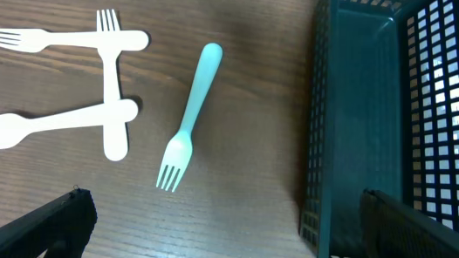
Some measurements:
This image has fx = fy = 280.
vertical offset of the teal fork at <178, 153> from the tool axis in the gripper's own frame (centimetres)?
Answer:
down: 9.4
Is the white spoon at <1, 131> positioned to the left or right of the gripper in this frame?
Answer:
left
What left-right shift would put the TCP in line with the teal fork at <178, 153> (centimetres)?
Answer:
left: 4.4
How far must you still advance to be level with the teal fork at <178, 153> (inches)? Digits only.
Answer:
6.3
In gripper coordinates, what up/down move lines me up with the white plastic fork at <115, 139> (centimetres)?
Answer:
down: 8.0
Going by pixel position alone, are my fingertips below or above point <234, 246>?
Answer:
Above.
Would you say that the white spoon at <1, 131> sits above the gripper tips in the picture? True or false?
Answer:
True.
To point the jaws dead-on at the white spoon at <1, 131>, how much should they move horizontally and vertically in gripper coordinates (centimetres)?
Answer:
left: 21.4, down: 6.9
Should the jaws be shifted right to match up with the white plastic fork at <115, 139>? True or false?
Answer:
False.
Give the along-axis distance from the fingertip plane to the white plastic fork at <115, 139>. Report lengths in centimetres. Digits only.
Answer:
16.4
